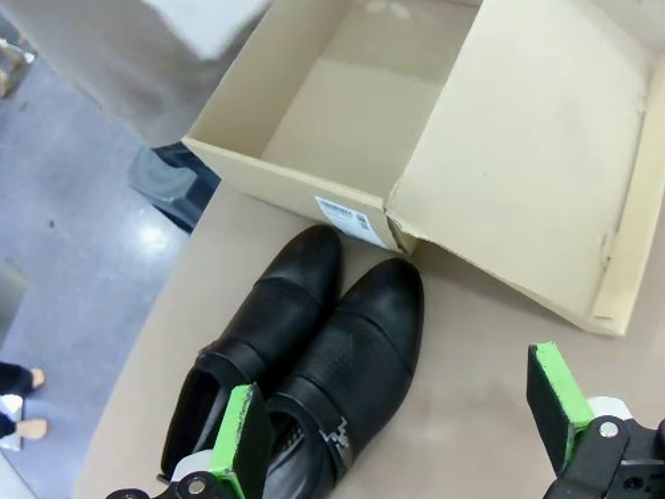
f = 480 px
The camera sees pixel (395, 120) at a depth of 504 mm.
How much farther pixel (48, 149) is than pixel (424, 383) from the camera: 1689 mm.
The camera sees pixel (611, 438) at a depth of 73 mm.
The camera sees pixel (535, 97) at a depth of 382 mm.
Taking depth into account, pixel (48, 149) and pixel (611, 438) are 2561 mm apart.
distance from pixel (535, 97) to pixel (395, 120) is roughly 163 mm
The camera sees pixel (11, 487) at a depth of 1493 mm.
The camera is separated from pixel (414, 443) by 392 mm.
